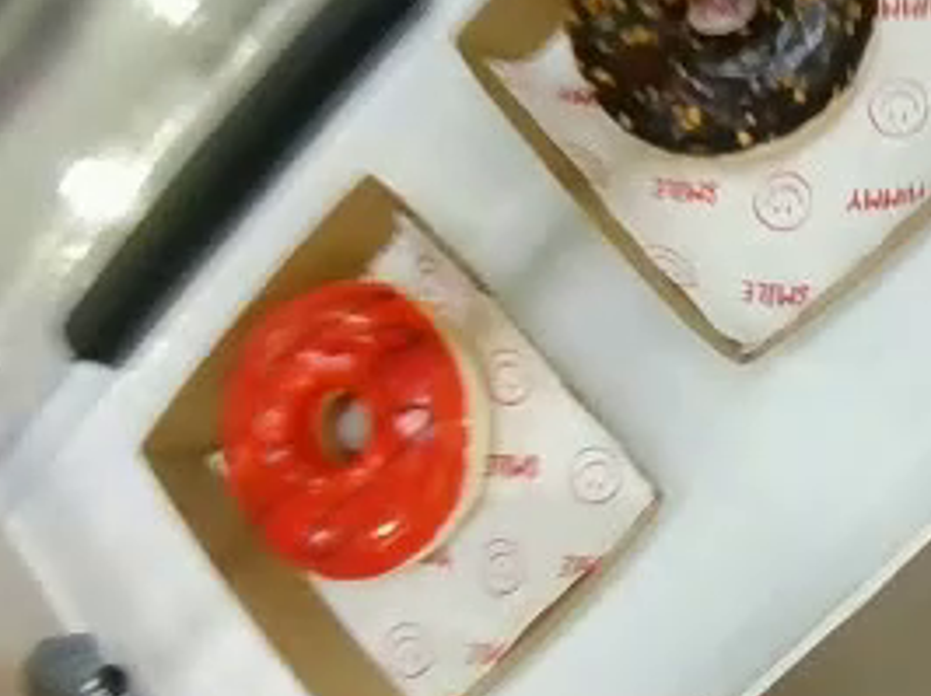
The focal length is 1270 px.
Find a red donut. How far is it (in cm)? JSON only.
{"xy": [351, 396], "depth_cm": 38.4}
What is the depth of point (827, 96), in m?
0.356
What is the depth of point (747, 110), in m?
0.354
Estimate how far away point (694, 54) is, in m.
0.358
